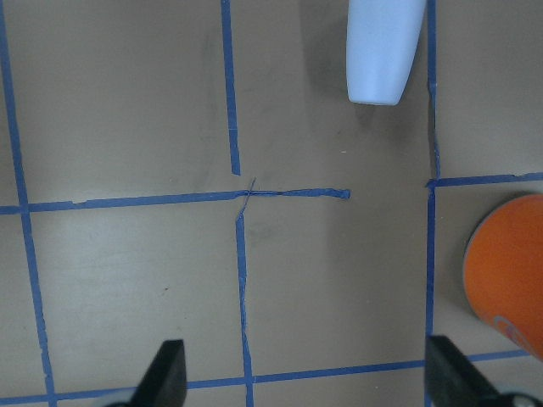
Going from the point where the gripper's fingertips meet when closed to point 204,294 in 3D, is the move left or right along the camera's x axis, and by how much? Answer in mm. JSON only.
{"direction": "left", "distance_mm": 93}

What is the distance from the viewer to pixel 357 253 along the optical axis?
48.2 cm

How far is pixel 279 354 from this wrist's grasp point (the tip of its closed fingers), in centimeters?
35.3

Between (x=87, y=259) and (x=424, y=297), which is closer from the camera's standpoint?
(x=87, y=259)

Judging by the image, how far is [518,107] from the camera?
478 millimetres

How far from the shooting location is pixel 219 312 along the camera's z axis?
477mm

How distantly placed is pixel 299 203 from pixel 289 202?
12 mm

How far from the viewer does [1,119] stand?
0.433 metres

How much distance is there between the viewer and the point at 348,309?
489mm

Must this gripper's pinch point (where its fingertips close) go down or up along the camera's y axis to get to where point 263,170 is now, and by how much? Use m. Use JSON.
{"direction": "up", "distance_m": 0.099}

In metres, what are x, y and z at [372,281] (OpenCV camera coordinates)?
(0.123, 0.095, 0.488)

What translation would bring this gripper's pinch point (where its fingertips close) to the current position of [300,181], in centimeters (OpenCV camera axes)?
(2.1, -8.6, 30.7)

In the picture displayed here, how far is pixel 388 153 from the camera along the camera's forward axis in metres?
0.472

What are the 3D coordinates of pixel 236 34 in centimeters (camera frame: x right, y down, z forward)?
(-4.1, -19.2, 44.4)

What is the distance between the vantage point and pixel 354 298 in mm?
488

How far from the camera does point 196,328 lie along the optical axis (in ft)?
1.565

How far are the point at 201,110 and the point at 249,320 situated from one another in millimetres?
257

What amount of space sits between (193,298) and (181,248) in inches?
2.43

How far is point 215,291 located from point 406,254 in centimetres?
23.9

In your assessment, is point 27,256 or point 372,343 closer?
point 27,256

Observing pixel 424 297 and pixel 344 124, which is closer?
pixel 344 124

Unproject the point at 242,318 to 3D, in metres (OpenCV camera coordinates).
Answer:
(-0.037, 0.138, 0.480)

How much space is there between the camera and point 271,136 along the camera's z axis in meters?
0.459

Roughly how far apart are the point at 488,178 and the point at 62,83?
1.676 ft
